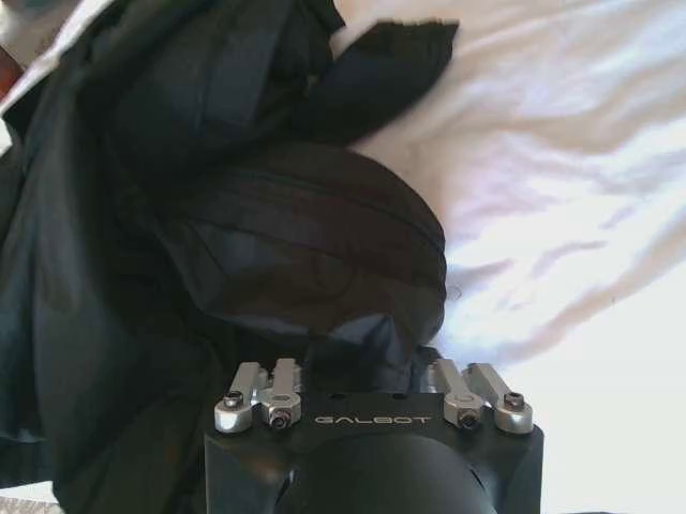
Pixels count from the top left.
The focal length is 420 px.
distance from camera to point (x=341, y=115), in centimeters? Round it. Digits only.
39
